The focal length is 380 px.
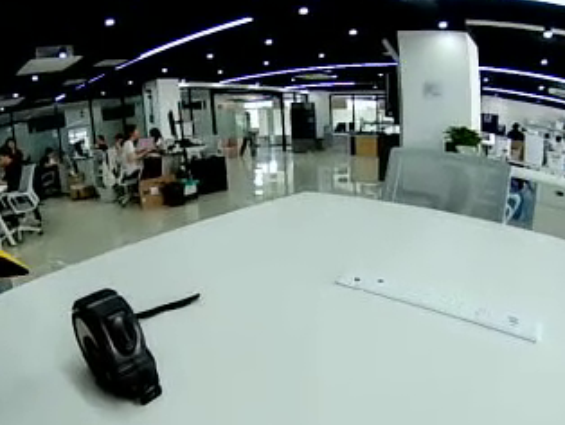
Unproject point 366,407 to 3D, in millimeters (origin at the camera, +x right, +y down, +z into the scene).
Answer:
(73, 155, 278)

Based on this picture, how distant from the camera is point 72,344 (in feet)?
1.21

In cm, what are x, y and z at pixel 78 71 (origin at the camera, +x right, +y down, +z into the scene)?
(-335.2, -266.8, 566.5)

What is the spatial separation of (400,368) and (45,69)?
644.5 centimetres

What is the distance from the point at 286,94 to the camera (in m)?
6.41

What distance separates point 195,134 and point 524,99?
5900 mm

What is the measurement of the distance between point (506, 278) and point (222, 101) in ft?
20.78

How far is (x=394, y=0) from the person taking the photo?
186.39 inches

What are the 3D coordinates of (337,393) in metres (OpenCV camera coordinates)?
(0.051, 0.151, 0.297)

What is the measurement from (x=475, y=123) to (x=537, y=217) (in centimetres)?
261.3

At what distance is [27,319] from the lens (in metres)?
0.43

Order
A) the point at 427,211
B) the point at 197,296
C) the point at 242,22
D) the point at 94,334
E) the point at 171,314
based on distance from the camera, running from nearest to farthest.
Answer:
the point at 94,334
the point at 171,314
the point at 197,296
the point at 427,211
the point at 242,22

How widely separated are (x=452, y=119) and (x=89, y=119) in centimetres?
592.7

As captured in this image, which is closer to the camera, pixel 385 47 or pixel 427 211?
pixel 427 211

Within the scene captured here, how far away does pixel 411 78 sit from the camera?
5.63 metres

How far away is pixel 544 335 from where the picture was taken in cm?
37.4

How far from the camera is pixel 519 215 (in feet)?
10.77

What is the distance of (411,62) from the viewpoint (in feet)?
18.34

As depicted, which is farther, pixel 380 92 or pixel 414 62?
pixel 380 92

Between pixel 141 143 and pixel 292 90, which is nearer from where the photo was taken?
pixel 141 143

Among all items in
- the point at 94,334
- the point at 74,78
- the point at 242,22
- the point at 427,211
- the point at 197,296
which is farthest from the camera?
the point at 74,78

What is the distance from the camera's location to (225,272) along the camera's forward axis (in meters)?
0.57

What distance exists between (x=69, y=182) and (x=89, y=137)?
88.0 centimetres
